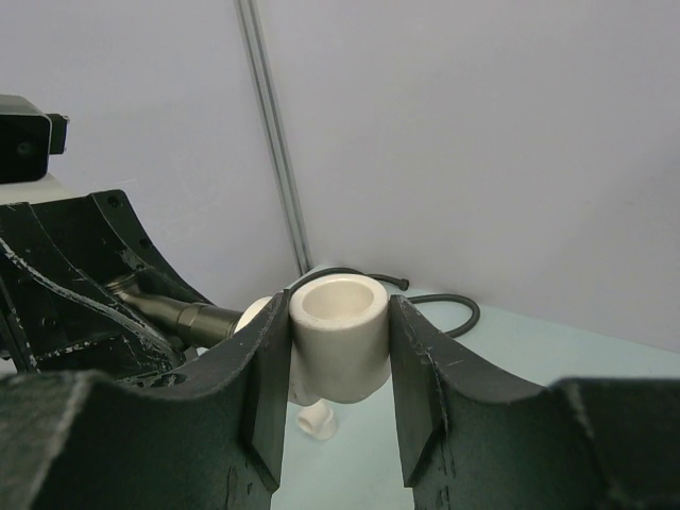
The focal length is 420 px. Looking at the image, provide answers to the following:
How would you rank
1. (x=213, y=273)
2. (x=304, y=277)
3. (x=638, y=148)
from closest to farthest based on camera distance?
(x=638, y=148)
(x=213, y=273)
(x=304, y=277)

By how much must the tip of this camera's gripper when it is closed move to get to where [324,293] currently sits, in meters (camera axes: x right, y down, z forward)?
(-0.006, -0.004, -0.001)

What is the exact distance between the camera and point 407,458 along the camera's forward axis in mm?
101

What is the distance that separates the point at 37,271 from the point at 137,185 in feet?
1.843

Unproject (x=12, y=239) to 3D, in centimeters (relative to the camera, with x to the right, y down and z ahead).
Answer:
(-15.8, -0.9, 19.5)

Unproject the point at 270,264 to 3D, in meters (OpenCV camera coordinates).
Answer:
(-0.171, 0.015, 0.960)

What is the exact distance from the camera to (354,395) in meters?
0.138

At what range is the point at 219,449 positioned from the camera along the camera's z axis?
0.201ft

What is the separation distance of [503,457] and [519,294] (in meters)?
0.723

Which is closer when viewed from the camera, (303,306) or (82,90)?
(303,306)

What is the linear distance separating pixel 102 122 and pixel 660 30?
0.751 metres

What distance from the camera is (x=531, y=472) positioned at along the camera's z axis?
42 millimetres

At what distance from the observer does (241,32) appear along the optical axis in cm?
80.7

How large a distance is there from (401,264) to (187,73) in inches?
21.08

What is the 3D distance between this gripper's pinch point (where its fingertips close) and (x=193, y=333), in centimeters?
7.5

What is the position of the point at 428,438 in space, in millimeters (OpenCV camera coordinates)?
(15, 33, 75)

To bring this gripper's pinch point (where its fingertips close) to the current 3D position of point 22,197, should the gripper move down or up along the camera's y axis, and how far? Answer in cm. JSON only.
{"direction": "up", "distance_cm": 5.1}

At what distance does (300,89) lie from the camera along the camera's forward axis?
0.806 m

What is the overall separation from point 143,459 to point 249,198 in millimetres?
872

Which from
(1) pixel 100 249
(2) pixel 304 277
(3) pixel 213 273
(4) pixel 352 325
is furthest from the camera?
(2) pixel 304 277

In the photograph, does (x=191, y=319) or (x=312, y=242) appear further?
(x=312, y=242)

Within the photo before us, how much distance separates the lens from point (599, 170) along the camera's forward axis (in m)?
0.551

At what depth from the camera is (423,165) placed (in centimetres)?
71.5

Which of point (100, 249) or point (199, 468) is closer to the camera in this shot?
point (199, 468)

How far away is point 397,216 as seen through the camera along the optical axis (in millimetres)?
801

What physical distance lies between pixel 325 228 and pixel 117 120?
45.8 cm

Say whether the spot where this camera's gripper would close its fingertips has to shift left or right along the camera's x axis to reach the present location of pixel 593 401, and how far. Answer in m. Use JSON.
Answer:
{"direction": "right", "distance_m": 0.021}
